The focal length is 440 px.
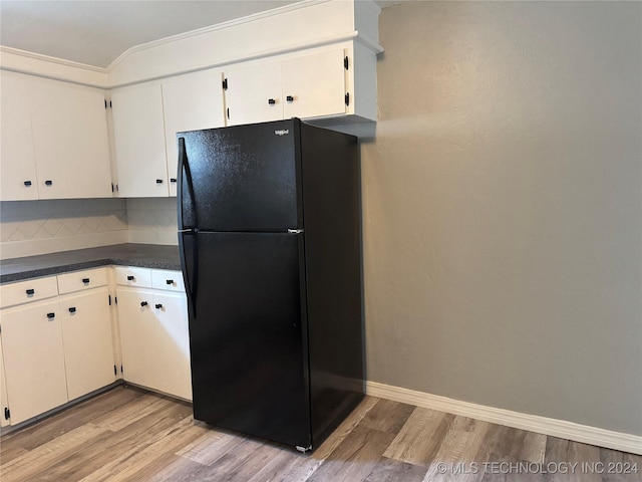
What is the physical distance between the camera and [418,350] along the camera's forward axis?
2.62 m

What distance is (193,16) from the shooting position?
8.22 feet

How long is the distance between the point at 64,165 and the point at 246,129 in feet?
5.28

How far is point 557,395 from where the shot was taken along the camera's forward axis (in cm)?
225

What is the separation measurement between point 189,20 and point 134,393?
2324mm

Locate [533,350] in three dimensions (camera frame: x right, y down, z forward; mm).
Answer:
(1093, 566, 2291)

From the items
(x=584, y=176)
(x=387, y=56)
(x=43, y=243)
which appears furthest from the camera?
(x=43, y=243)

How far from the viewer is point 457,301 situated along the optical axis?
246 centimetres

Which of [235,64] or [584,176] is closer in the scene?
[584,176]

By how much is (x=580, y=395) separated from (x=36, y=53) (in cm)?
363

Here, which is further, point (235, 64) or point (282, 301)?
point (235, 64)

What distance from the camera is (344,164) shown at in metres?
2.45

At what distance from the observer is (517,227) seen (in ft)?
7.40

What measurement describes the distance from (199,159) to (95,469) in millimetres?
1565

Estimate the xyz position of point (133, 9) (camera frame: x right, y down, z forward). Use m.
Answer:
(-1.03, -1.27, 2.44)

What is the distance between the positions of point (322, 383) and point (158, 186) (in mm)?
1758

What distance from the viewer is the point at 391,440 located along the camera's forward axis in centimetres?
229

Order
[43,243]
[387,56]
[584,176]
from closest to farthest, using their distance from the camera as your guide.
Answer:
[584,176]
[387,56]
[43,243]

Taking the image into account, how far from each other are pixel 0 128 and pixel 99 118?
2.10 ft

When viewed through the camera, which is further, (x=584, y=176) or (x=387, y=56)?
(x=387, y=56)

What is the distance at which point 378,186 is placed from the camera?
2621 mm

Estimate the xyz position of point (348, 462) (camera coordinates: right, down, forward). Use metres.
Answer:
(0.13, 1.05, 2.12)

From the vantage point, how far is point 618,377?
211cm
